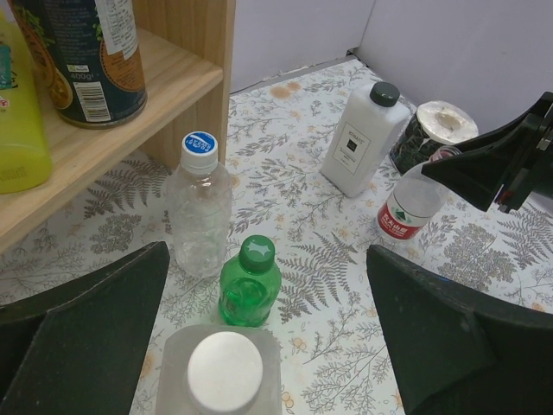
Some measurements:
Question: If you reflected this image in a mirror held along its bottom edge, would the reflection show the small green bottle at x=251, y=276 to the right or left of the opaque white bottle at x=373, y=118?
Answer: left

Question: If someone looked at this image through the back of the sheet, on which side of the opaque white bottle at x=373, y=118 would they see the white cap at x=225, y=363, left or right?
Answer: right

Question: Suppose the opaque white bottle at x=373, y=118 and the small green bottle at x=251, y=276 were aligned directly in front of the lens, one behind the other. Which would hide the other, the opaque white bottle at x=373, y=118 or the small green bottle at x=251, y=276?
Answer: the small green bottle

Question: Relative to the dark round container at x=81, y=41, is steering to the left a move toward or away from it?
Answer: toward

